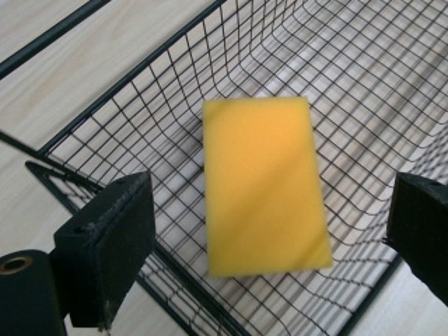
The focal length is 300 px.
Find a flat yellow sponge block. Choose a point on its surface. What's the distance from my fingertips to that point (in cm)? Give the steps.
Where the fingertips would meet: pixel (272, 185), depth ≈ 11.2 cm
Flat yellow sponge block: pixel (266, 186), depth ≈ 17.1 cm
Ahead = object depth − fingertip depth = 17.1 − 11.2 = 5.9 cm
Right of the fingertips ≈ 0.2 cm
Down from the fingertips ≈ 0.4 cm
Straight-line distance = √(ahead² + right² + down²) = √(5.9² + 0.2² + 0.4²) = 5.9 cm
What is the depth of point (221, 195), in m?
0.170
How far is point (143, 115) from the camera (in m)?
0.226
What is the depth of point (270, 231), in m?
0.164
